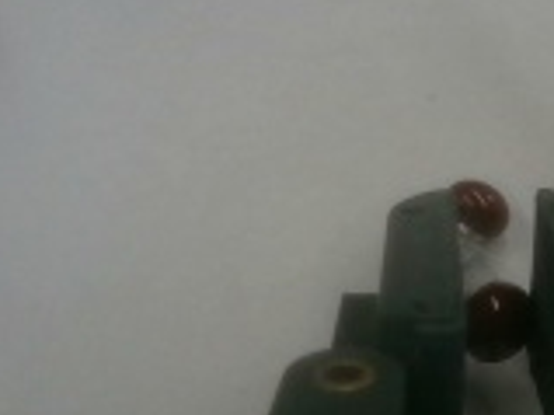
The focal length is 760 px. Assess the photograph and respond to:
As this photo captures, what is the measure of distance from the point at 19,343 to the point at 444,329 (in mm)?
88

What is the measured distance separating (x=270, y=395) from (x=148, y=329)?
2.4 centimetres

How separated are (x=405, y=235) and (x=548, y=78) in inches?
2.84

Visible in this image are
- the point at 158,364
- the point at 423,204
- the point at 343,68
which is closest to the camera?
the point at 423,204

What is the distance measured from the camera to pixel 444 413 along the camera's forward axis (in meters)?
0.068

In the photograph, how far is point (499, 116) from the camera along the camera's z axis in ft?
0.451

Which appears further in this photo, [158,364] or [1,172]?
[1,172]

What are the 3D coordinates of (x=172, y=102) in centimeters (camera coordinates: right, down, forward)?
(-2.0, -2.1, 15.6)

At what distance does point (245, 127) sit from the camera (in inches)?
5.87

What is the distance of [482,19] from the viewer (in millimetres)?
151

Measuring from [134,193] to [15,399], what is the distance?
0.130 ft

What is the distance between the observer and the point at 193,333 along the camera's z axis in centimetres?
12.8

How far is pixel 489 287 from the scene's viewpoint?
0.292 feet

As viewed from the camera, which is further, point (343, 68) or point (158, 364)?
point (343, 68)

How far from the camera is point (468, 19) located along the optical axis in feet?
0.499

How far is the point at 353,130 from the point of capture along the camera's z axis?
5.62 inches

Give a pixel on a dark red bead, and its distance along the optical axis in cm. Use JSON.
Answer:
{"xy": [496, 319], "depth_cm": 8.9}

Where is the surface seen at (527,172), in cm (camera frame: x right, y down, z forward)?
(4.5, -0.6, 13.0)
